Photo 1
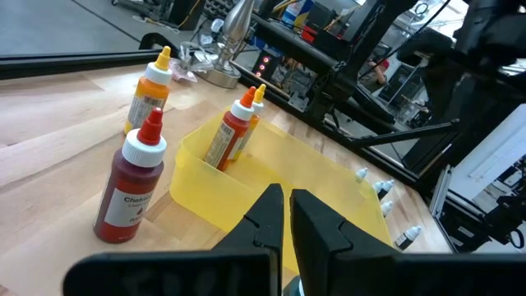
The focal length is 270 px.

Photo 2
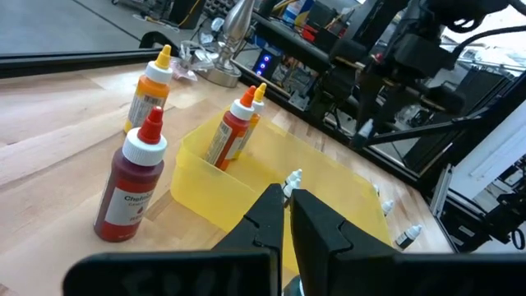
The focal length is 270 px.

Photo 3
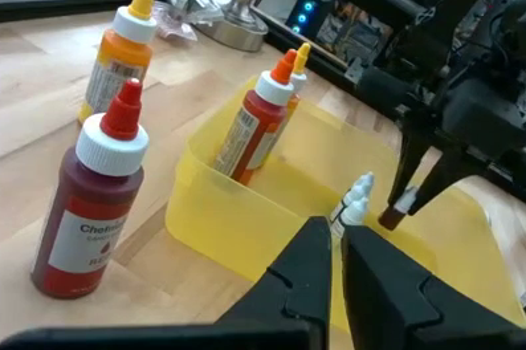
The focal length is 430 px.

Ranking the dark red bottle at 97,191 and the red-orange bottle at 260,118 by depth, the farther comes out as the red-orange bottle.
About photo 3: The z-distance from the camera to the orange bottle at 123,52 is 30.8 cm.
